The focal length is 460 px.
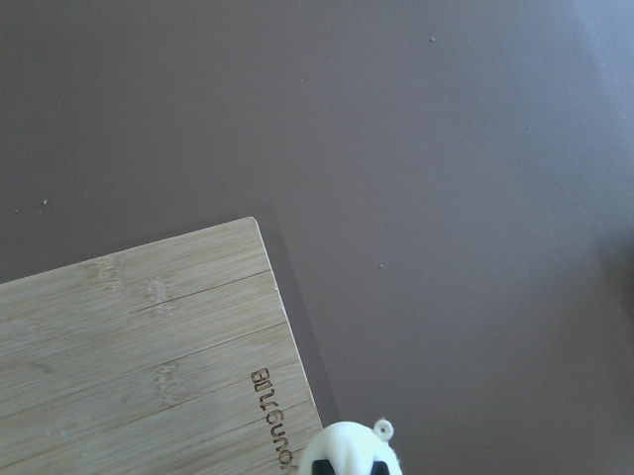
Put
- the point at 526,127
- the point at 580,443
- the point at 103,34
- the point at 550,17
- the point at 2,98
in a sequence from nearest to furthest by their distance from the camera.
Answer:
the point at 2,98
the point at 103,34
the point at 580,443
the point at 526,127
the point at 550,17

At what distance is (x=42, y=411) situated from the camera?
0.755 feet

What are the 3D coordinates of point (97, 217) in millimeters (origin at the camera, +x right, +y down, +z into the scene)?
(-127, -13, 266)

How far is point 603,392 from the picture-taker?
32.0 centimetres

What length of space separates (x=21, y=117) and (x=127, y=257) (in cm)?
10.6

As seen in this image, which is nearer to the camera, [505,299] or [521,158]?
[505,299]

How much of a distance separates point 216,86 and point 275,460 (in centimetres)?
22.7

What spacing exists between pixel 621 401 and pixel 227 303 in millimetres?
283

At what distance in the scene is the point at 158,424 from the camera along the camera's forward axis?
9.47 inches

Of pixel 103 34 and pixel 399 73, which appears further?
pixel 399 73

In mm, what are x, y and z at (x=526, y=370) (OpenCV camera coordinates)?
(141, 88, 310)

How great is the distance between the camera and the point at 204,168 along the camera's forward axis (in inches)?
11.20

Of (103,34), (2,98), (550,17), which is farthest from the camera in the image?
(550,17)

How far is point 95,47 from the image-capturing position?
283 millimetres

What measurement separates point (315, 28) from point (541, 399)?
0.30 metres

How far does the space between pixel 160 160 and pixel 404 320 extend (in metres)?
0.18

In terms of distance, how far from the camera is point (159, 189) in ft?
0.91

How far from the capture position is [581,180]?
347mm

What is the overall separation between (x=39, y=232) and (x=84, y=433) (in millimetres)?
112

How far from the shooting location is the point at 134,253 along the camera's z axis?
0.25m

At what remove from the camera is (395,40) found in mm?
332

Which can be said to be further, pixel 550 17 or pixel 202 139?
pixel 550 17

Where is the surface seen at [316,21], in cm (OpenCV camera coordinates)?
(-0.1, -15.3, 32.0)
